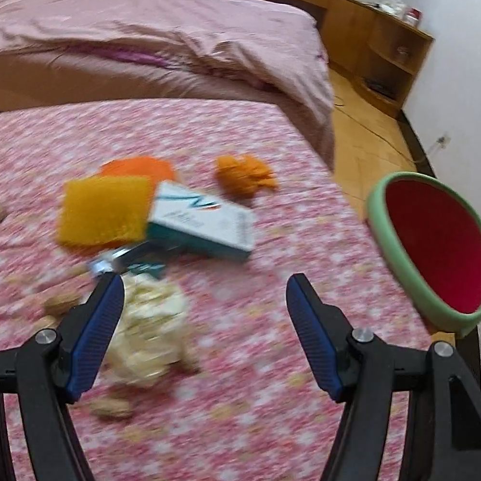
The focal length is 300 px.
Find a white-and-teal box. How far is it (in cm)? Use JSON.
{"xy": [200, 226], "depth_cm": 23.3}
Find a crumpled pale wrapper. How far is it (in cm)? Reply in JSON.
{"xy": [147, 335], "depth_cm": 15.1}
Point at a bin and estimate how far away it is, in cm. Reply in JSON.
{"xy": [390, 238], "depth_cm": 27.0}
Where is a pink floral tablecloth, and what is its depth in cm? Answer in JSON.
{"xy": [236, 436], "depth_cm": 15.0}
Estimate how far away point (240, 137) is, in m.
0.39
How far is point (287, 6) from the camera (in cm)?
172.9
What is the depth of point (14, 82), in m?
0.92
